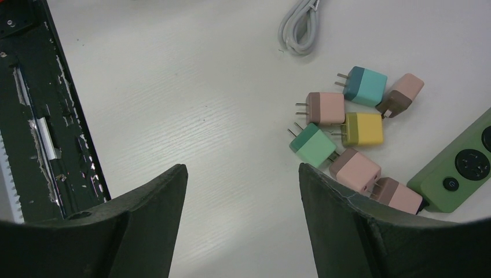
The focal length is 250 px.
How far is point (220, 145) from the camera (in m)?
0.347
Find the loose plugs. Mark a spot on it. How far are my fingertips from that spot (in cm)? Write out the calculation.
Where the fingertips would meet: at (241, 168), depth ≈ 15.0 cm
Loose plugs: at (347, 130), depth ≈ 31.3 cm
Forward = object depth - fingertip depth = 31.3 - 15.0 = 16.3 cm
Right of the fingertips ≈ 13.1 cm
Down from the fingertips ≈ -2.8 cm
Total distance = √(forward² + right² + down²) = √(16.3² + 13.1² + (-2.8)²) = 21.1 cm
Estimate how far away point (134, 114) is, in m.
0.366
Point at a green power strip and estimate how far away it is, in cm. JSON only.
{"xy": [457, 174], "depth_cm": 28.9}
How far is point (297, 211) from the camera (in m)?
0.321
